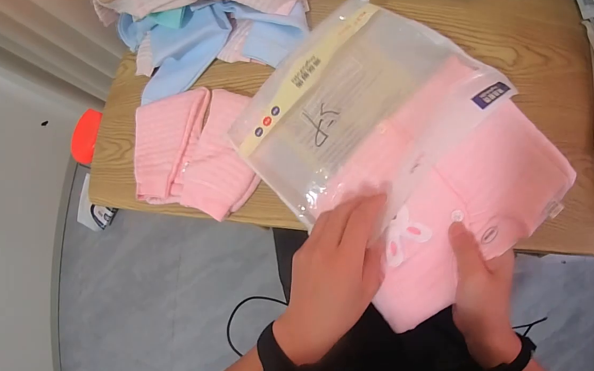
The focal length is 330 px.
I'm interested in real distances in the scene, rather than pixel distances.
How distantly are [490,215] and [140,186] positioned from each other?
486 mm

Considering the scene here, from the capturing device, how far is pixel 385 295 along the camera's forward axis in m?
0.304

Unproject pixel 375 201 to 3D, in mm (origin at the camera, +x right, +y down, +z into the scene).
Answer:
(71, 14, 293)

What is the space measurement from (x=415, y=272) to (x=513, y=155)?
0.150 metres

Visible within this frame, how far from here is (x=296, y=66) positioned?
402 mm

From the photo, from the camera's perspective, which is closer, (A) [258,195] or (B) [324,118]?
(B) [324,118]

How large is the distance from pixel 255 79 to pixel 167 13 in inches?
8.45

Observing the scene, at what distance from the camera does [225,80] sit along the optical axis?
1.694 ft

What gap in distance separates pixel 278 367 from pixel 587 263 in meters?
1.182

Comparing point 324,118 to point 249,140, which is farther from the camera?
point 249,140

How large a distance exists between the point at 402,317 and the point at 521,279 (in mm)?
882

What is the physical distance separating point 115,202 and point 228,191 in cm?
28.0

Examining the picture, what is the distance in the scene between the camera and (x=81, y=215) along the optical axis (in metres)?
1.730

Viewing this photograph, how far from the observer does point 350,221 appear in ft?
0.931

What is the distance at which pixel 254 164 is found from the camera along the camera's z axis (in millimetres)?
423

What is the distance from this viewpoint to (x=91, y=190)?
1.879 feet

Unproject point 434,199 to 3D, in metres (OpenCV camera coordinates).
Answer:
(0.136, 0.013, 0.306)

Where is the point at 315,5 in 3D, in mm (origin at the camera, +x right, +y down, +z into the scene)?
(23, -307, 494)

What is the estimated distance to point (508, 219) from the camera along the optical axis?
0.836 feet

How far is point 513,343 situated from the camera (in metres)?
0.235
